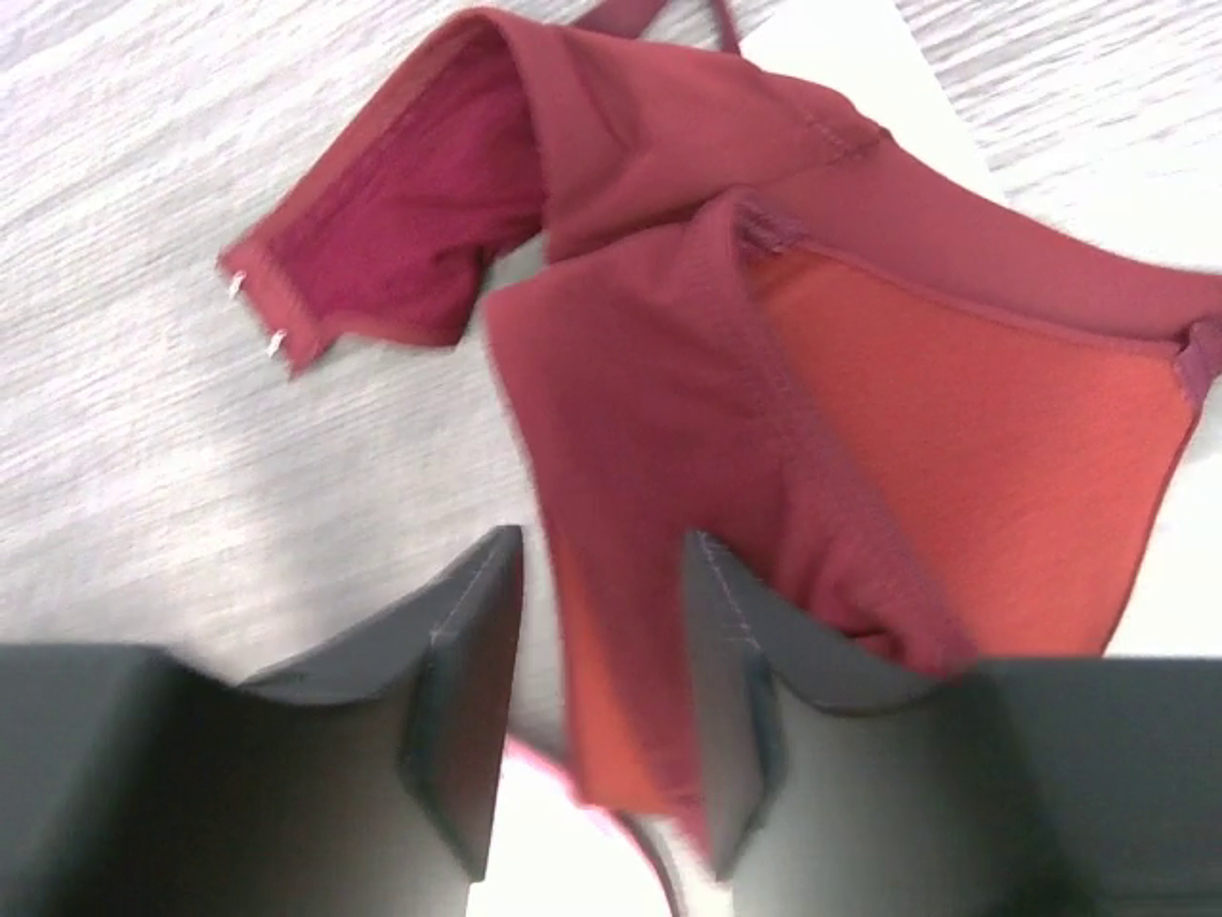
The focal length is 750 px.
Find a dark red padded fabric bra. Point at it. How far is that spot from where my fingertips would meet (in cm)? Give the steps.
Where the fingertips would meet: at (599, 548), depth: about 14.9 cm
Dark red padded fabric bra: at (787, 344), depth: about 15.3 cm
Forward = object depth - fingertip depth = 15.3 - 14.9 = 0.4 cm
Right of the fingertips: about 3.8 cm
Down from the fingertips: about -4.1 cm
Total distance = sqrt(forward^2 + right^2 + down^2) = sqrt(0.4^2 + 3.8^2 + (-4.1)^2) = 5.6 cm
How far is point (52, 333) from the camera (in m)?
0.22
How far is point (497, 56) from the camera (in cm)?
16.2
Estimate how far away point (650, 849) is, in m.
0.20
